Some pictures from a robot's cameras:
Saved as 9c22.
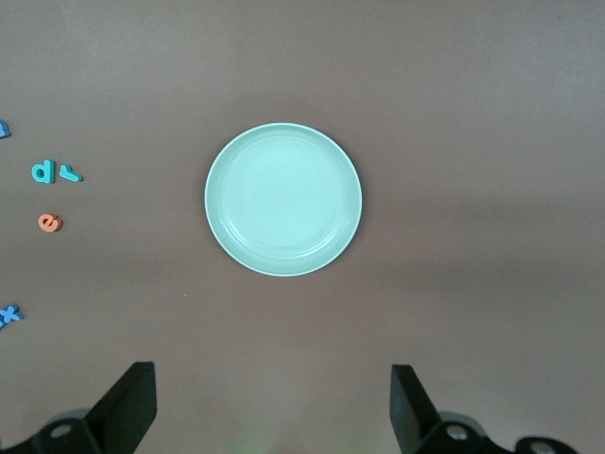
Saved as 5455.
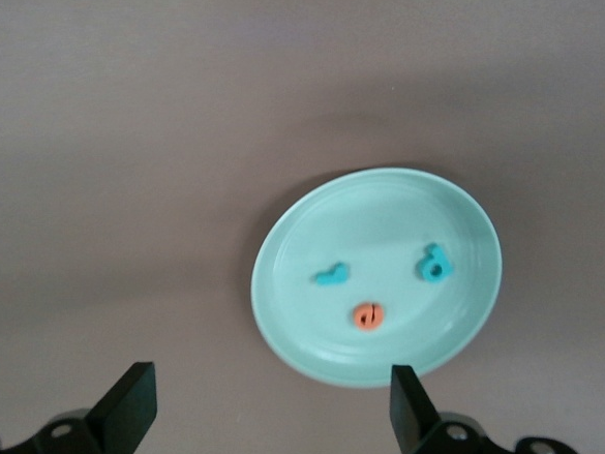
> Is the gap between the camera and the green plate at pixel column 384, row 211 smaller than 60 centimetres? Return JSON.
{"value": true}
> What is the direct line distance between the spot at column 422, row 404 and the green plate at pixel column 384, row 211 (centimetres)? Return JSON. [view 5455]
{"value_cm": 20.5}
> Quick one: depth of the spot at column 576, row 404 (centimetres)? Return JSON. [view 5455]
{"value_cm": 41.3}
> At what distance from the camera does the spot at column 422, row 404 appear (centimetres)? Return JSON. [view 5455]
{"value_cm": 11.8}
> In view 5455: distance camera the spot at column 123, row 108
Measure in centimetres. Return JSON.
{"value_cm": 27.8}
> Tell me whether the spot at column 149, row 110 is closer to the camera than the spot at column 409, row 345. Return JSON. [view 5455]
{"value": true}
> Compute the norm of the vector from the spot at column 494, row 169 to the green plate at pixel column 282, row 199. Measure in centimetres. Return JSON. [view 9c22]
{"value_cm": 27.4}
